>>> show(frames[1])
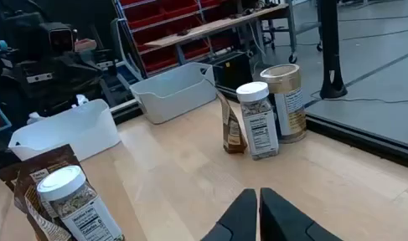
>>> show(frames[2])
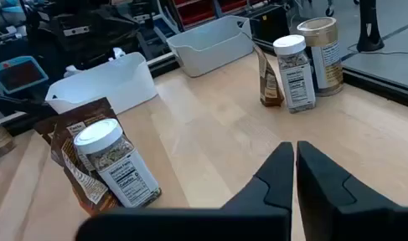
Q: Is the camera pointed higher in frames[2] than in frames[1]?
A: no
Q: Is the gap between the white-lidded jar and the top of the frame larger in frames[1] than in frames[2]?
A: yes
